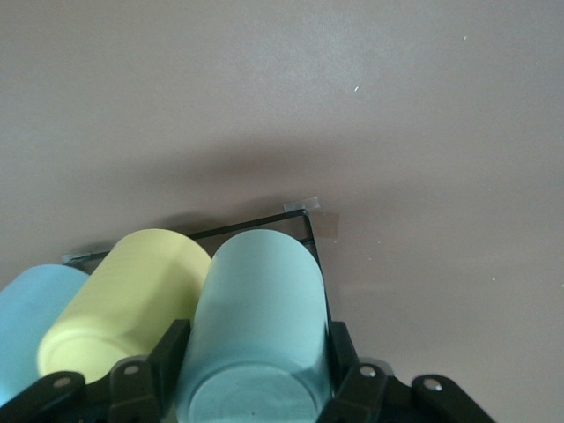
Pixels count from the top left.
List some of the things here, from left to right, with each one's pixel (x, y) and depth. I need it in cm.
1. blue cup: [32, 302]; 19.5 cm
2. yellow cup: [151, 279]; 17.6 cm

